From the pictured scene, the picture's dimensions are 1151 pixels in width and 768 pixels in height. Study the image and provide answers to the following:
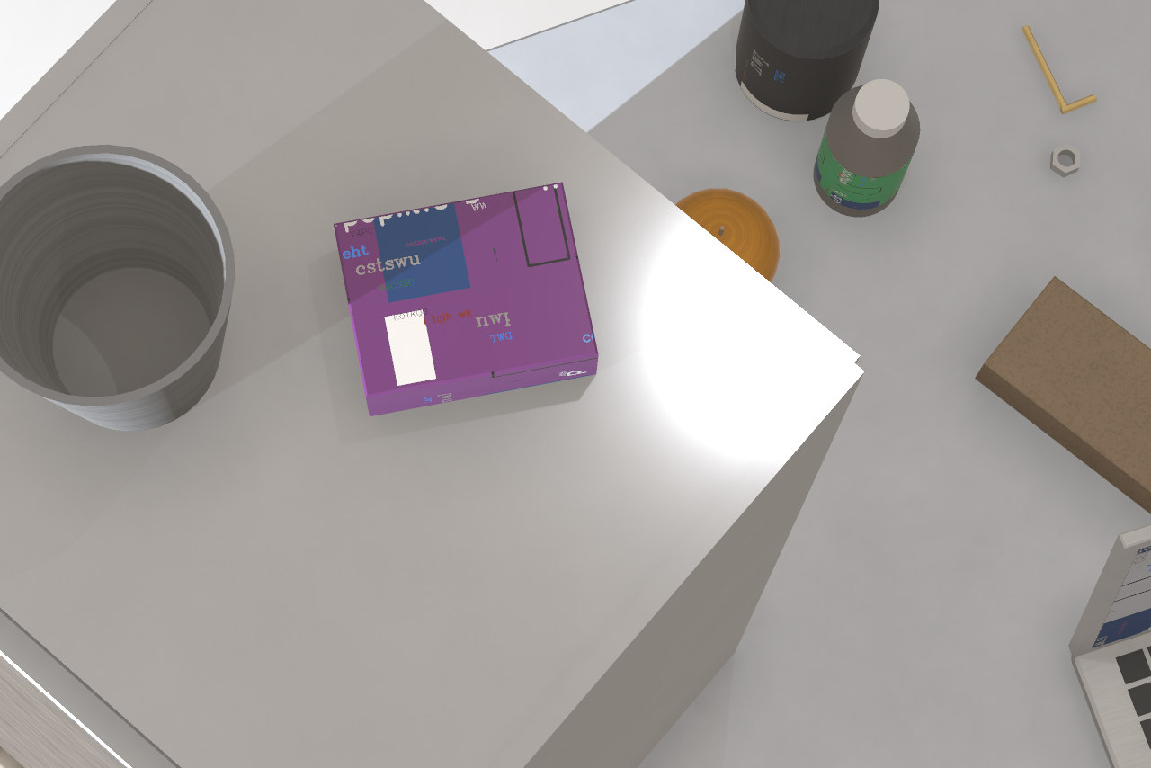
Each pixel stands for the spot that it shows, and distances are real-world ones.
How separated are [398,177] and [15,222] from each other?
14.8cm

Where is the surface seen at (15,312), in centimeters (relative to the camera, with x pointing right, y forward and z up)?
(-18.9, 96.3, 2.4)

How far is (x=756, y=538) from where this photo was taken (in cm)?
113.5

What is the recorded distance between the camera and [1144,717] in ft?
5.225

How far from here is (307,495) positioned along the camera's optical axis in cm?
99.4

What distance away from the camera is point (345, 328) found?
3.312 feet

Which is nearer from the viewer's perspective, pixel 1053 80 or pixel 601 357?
pixel 601 357

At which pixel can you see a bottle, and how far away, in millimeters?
[866, 148], 1584 millimeters

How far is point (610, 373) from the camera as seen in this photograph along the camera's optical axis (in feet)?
3.304

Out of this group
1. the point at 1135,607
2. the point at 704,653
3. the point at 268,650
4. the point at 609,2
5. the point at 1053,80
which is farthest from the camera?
the point at 609,2

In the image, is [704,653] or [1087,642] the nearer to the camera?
[704,653]

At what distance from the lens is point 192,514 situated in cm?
99.1

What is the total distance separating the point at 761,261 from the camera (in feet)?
5.278

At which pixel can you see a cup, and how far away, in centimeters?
[112, 285], 100.7 centimeters

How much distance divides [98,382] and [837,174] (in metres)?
0.710

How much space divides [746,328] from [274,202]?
6.88 inches

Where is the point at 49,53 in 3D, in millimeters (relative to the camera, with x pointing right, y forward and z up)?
(-474, 2568, 298)

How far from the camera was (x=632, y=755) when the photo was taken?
1.473 m

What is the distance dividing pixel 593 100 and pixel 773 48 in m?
0.142
